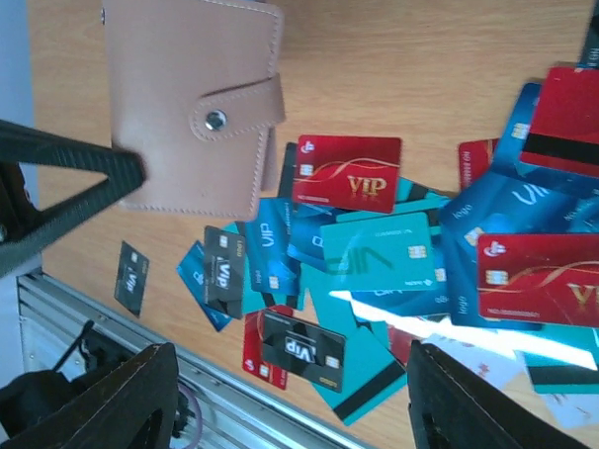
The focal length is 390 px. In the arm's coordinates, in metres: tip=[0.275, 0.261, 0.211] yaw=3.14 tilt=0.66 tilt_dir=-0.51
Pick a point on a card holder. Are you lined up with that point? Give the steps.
Card holder: pixel (197, 100)
Going straight down, the gripper lands at: (458, 241)
Error right in the picture ~ -0.089 m
Error up in the picture ~ 0.078 m
Picture right, in the arm's axes = (cos(yaw), sin(yaw)) = (cos(3.14), sin(3.14)) = (-1.000, 0.002)
Picture up, in the arm's axes = (-sin(yaw), cos(yaw)) = (-0.002, -1.000)
Move = error right * picture right + error up * picture up = -0.089 * (-1.000, 0.002) + 0.078 * (-0.002, -1.000) = (0.089, -0.078) m
Goal = tip + move = (0.275, 0.261) + (0.089, -0.078) = (0.364, 0.183) m
Distance to move = sqrt(0.089**2 + (-0.078)**2) = 0.118 m
Lined up (within 0.02 m)? 0.118 >= 0.02, so no
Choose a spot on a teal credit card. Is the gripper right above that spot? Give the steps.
Teal credit card: pixel (384, 252)
Going straight down, the gripper lands at: (458, 241)
Error right in the picture ~ -0.051 m
Error up in the picture ~ -0.014 m
Picture right, in the arm's axes = (cos(yaw), sin(yaw)) = (cos(3.14), sin(3.14)) = (-1.000, 0.002)
Picture up, in the arm's axes = (-sin(yaw), cos(yaw)) = (-0.002, -1.000)
Move = error right * picture right + error up * picture up = -0.051 * (-1.000, 0.002) + (-0.014) * (-0.002, -1.000) = (0.051, 0.014) m
Goal = tip + move = (0.275, 0.261) + (0.051, 0.014) = (0.326, 0.275) m
Distance to move = sqrt(0.051**2 + 0.014**2) = 0.053 m
Lined up (within 0.02 m)? 0.053 >= 0.02, so no
